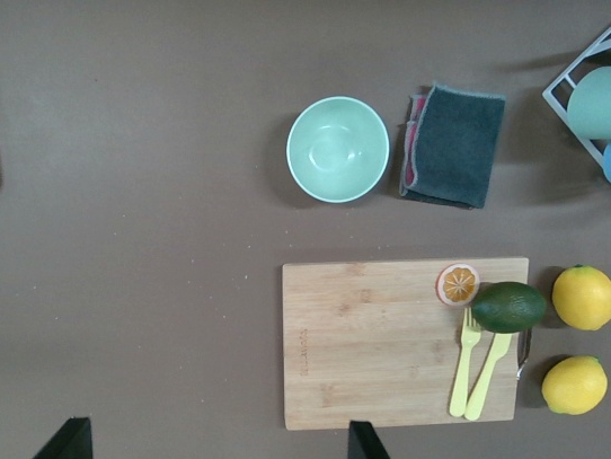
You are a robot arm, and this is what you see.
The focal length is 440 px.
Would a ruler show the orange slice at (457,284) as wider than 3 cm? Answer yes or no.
Yes.
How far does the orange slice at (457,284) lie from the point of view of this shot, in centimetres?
Somewhere near 57.4 cm.
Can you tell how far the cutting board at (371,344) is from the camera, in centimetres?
The cutting board at (371,344) sits about 59.2 cm away.
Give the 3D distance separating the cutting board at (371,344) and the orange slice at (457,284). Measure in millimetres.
Just about 137 mm.
